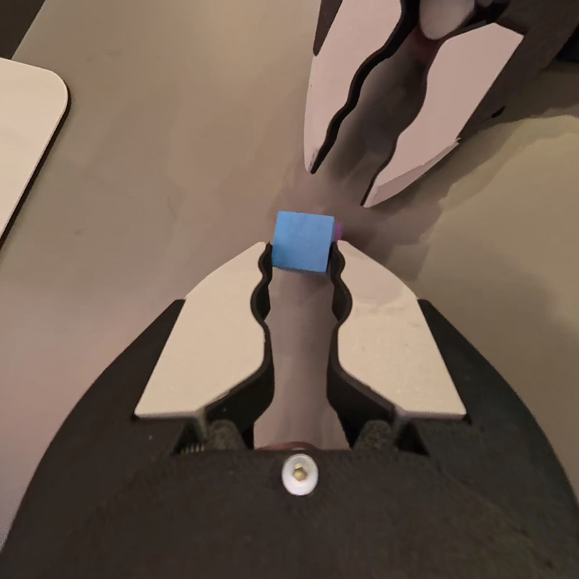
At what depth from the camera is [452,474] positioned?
54 millimetres

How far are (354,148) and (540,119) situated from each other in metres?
0.12

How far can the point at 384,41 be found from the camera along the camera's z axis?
0.388 ft

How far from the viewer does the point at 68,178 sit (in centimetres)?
21.5

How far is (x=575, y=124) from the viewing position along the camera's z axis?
168mm

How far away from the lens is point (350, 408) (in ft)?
0.24

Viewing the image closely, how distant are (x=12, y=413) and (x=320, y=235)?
0.744 ft

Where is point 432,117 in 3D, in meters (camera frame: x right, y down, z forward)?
(0.066, -0.079, 0.125)

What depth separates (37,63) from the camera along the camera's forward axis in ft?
0.76

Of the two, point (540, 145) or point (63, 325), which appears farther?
point (63, 325)

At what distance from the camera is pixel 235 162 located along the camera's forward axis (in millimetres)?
199

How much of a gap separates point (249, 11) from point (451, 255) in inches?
9.13

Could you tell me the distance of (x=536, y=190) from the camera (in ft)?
0.55

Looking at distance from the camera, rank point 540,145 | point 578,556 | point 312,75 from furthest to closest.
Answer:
point 540,145, point 312,75, point 578,556

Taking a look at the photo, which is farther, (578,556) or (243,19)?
(243,19)

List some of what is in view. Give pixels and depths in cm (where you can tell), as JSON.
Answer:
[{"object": "blue foam cube", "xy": [303, 242], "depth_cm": 12.7}, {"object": "purple cube", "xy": [338, 230]}]

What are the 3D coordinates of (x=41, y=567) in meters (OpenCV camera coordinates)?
(-0.033, 0.037, 0.044)

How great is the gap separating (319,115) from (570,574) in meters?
0.17
